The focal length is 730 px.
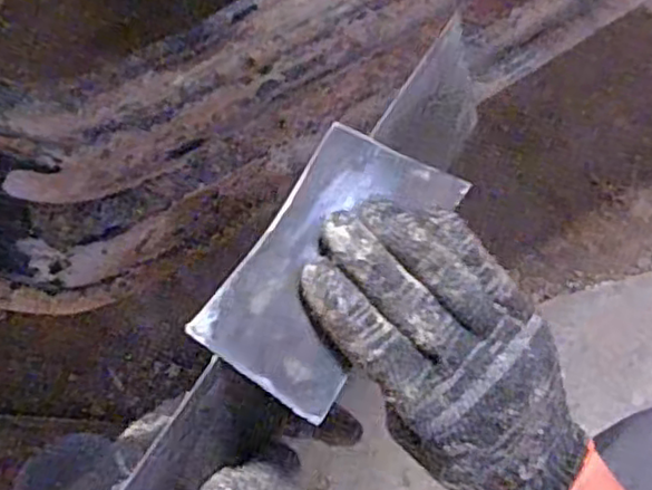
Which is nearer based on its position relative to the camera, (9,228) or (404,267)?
(404,267)

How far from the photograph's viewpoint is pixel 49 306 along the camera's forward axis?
1.497ft

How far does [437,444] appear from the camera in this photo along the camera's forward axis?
0.31m

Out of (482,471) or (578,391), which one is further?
(578,391)

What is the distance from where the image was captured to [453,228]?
1.087 feet

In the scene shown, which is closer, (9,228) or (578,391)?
(9,228)

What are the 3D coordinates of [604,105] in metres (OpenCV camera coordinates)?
(0.412, -0.206, 1.066)

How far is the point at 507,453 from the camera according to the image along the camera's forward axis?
316 millimetres

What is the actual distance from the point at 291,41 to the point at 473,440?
14.48 inches

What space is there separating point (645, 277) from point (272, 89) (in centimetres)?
63.8

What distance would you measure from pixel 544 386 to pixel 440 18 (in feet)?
1.18

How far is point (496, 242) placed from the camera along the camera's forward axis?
102.0cm

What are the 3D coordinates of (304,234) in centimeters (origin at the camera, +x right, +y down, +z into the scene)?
(-0.9, -0.4, 32.1)

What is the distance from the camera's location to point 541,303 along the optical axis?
3.159ft

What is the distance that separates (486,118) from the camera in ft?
3.51

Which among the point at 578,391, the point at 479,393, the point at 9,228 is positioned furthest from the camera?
the point at 578,391

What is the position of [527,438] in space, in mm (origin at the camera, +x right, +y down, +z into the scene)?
(90, 86, 319)

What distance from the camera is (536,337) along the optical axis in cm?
32.8

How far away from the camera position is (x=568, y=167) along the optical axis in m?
1.04

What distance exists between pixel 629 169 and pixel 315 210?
33.02 inches

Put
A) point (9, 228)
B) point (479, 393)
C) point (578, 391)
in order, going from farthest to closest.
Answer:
point (578, 391) → point (9, 228) → point (479, 393)

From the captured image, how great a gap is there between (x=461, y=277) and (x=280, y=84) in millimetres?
300
